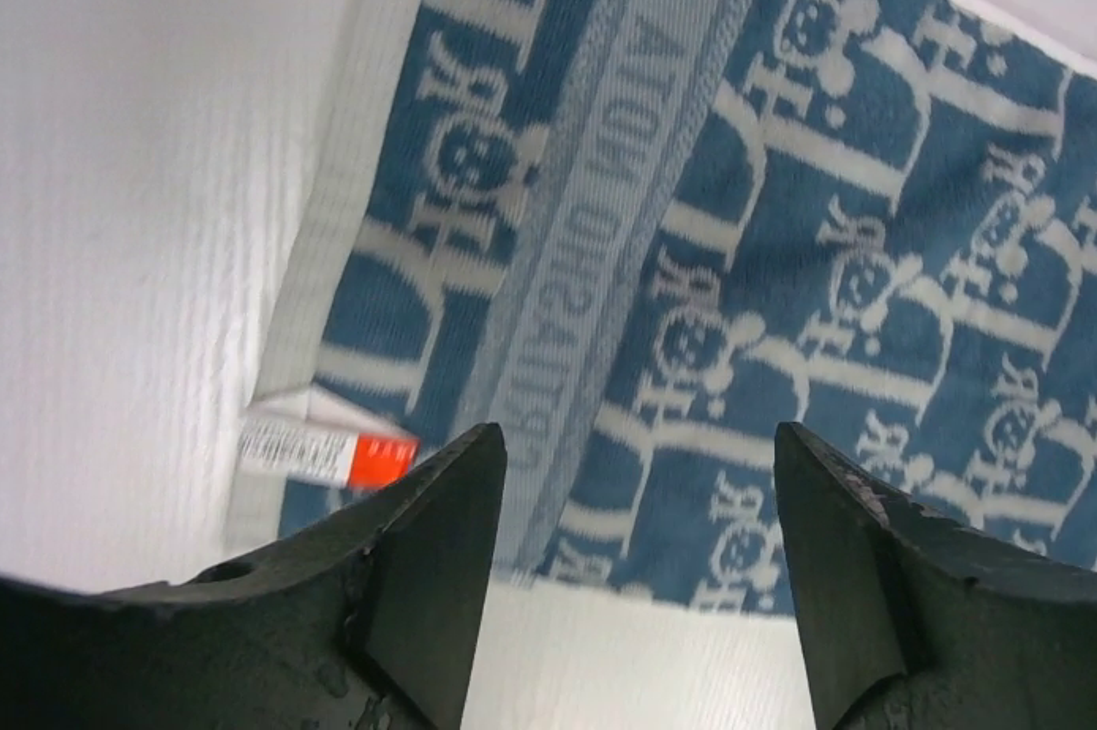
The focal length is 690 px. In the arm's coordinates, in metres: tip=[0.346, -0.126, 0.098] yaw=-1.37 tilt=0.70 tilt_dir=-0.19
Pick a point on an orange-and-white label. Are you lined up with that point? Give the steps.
Orange-and-white label: at (326, 452)
Where the gripper would land if lowered straight down: (563, 352)
Offset right in the image: about -0.076 m
Offset up in the image: about -0.025 m
Image right, in the arm's axes = (cos(yaw), sin(yaw)) = (cos(-1.37), sin(-1.37)) = (0.199, -0.980)
Image up, in the arm's axes = (-sin(yaw), cos(yaw)) = (0.980, 0.199)
Move = offset right * image right + offset up * image up = -0.076 * (0.199, -0.980) + (-0.025) * (0.980, 0.199) = (-0.040, 0.070) m
New position = tip + move = (0.346, -0.126) + (-0.040, 0.070) = (0.306, -0.056) m
Distance to move = sqrt((-0.040)^2 + 0.070^2) = 0.081 m
Lined up (within 0.02 m)? 0.081 >= 0.02, so no
